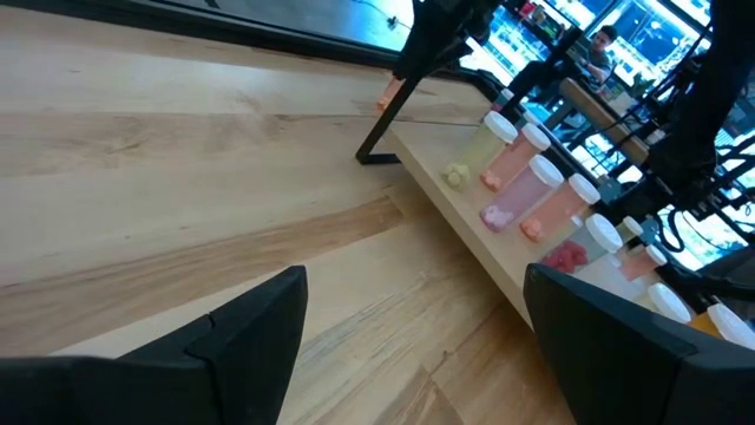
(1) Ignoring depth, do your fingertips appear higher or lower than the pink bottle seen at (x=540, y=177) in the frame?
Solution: In the frame, the fingertips appear lower than the pink bottle seen at (x=540, y=177).
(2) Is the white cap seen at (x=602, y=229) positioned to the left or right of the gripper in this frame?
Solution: Right, no doubt.
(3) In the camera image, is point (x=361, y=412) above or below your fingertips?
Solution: In the camera image, point (x=361, y=412) is below the fingertips.
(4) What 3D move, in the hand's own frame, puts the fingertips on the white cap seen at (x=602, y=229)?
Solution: It's 134 mm to the right, 38 mm down and 134 mm forward.
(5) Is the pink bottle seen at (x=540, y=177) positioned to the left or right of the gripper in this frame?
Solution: Right, no doubt.
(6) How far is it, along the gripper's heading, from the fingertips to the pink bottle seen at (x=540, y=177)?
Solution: Looks like 161 mm.
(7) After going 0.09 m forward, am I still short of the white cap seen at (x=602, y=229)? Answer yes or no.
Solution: Yes
